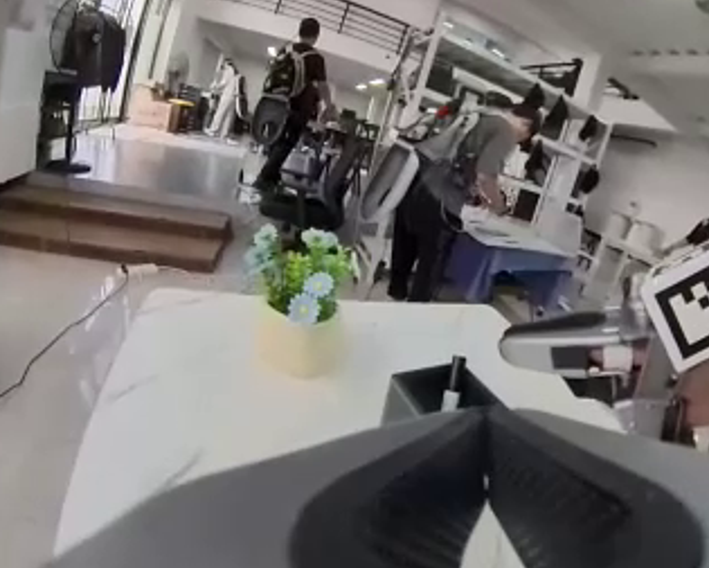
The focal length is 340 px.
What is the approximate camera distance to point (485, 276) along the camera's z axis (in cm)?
181.4

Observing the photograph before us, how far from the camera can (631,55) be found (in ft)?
7.949

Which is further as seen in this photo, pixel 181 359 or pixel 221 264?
pixel 221 264

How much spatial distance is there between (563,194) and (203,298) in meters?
3.702

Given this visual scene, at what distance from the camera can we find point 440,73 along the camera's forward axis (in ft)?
6.780

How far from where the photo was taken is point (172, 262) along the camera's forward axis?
218.1cm

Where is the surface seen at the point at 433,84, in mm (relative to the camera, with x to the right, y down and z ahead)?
(479, -1391, 2087)

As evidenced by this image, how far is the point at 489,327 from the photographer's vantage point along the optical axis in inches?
27.00

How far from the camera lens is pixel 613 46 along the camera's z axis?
2424mm

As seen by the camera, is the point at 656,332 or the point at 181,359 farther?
the point at 181,359

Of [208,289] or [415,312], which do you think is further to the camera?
[208,289]

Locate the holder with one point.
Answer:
(424, 395)

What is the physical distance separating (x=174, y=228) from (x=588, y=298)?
397.6 cm

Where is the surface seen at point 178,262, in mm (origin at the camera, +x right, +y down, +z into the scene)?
(-1116, -116, 2188)

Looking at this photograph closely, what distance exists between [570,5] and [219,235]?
3.725 meters

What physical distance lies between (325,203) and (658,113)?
14.857 feet

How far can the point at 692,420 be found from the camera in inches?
6.62

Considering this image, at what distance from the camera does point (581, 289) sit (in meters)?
3.330
